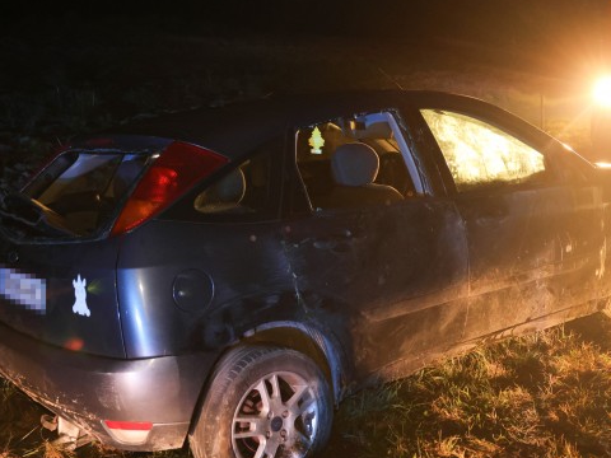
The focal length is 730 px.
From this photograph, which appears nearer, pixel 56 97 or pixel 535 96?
pixel 56 97

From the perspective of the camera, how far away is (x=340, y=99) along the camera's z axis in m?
3.40

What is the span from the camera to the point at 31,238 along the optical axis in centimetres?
304

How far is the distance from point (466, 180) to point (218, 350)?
1580 mm

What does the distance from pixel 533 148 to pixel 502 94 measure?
11383 mm

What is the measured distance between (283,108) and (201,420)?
4.50 ft

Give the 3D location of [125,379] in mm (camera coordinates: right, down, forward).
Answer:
(-646, 542, 2661)

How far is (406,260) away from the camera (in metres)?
3.28

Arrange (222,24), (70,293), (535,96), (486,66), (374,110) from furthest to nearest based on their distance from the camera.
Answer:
(222,24) → (486,66) → (535,96) → (374,110) → (70,293)

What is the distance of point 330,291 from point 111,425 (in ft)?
3.25

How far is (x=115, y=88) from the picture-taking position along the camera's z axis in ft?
41.2

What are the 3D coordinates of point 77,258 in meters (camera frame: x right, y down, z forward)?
(-0.85, 0.11, 2.77)

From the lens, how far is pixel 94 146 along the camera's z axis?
3326 mm

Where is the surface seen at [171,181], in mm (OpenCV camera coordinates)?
(-513, -183, 2811)

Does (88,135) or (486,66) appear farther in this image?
(486,66)

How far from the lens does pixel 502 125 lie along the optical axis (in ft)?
12.4

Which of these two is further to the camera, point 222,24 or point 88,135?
point 222,24

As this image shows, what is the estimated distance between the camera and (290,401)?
9.90ft

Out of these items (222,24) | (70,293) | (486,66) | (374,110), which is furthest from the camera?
(222,24)

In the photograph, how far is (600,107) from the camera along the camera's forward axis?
10.0 m

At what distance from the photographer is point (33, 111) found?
10267mm

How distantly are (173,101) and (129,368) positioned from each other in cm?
994

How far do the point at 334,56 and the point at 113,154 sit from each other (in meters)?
17.5
